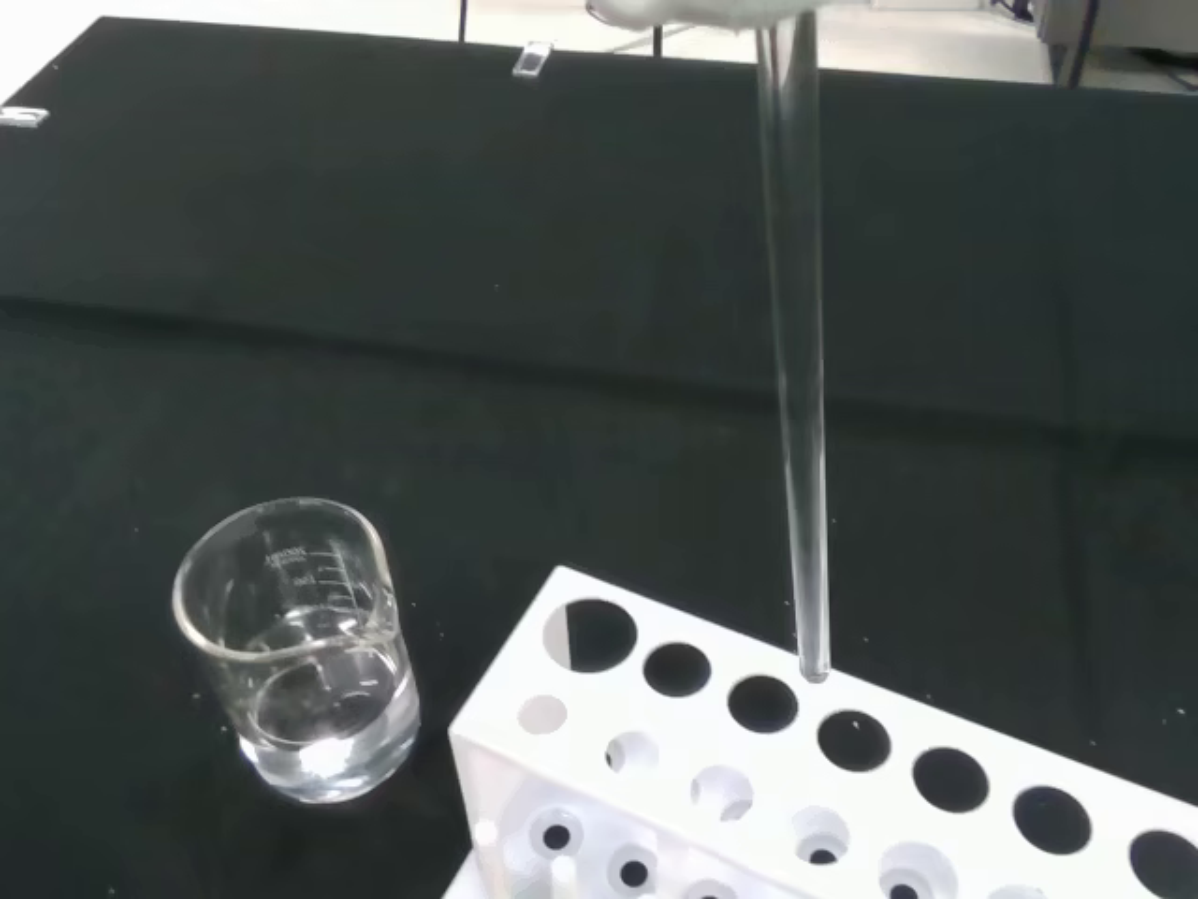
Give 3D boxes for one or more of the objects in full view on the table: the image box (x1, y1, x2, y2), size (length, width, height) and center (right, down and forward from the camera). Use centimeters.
glass beaker: [172, 498, 419, 803]; [6.7, 6.6, 10.0]; [-10.3, 7.5, 41.3] cm

